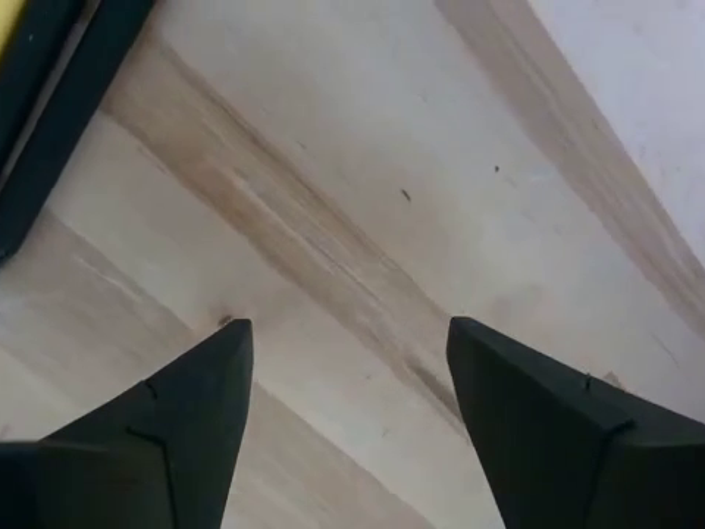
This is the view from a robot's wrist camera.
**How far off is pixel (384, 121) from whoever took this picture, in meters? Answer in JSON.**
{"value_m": 0.134}

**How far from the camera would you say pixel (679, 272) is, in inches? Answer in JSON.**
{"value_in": 6.5}

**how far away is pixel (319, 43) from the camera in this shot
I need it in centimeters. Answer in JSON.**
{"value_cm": 12.4}

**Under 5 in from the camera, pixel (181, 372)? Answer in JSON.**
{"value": true}

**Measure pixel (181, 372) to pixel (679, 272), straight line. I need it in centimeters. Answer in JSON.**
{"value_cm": 16.3}

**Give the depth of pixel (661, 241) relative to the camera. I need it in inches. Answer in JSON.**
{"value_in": 6.3}

